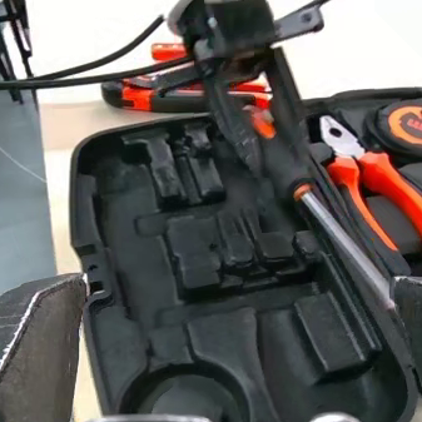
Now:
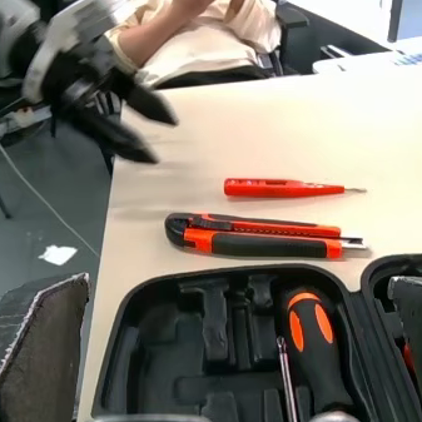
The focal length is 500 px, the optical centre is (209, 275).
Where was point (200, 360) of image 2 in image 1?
[154, 200]
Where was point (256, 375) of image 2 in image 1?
[204, 206]
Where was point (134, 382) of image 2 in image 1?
[99, 221]
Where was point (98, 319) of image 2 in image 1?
[47, 180]
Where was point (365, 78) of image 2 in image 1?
out of view
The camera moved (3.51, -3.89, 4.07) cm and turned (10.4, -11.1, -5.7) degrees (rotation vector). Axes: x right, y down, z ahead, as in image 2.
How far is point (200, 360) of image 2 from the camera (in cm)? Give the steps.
Same point in image 1: (154, 200)
Lens distortion: small
Corrected for the turn = (154, 200) rotated by (-10.4, 11.1, 5.7) degrees = (254, 291)
Disparity in y = 291 - 360 = -69 px
Pixels from centre = 291 - 275 = 16 px
Depth = (focal length * move down - pixels from centre * move ahead) / disparity = (500 * (-3.89) - 16 * 4.07) / (-69) = (-1945 - 65.12) / (-69) = -2010.12 / (-69) = 29.1 cm
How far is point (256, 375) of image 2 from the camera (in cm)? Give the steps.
Same point in image 1: (204, 206)
Lens distortion: small
Corrected for the turn = (204, 206) rotated by (-10.4, 11.1, 5.7) degrees = (304, 302)
Disparity in y = 302 - 375 = -73 px
Pixels from centre = 302 - 275 = 27 px
Depth = (focal length * move down - pixels from centre * move ahead) / disparity = (500 * (-3.89) - 27 * 4.07) / (-73) = (-1945 - 109.89) / (-73) = -2054.89 / (-73) = 28.1 cm
